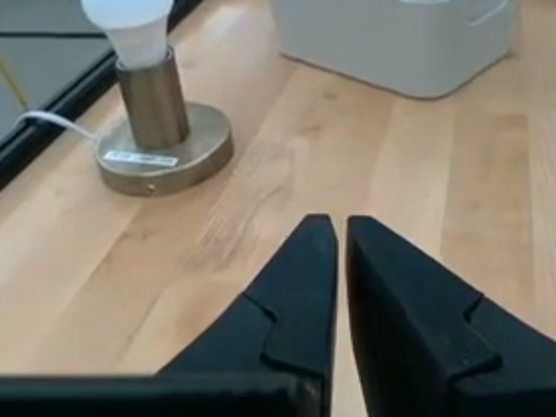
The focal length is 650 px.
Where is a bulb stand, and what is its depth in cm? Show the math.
Position in the image: (166, 148)
Endpoints: (143, 68), (175, 189)
Apparent size = √((175 - 143)² + (189 - 68)²) = 125 px
Actual size ≈ 8.3 cm
Depth = focal length · actual size / apparent size = 650 · 8.3 / 125 = 43.2 cm
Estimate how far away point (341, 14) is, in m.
0.515
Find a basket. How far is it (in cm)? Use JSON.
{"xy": [401, 24], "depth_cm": 47.7}
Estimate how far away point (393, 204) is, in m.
0.398
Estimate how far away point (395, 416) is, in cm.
7.7
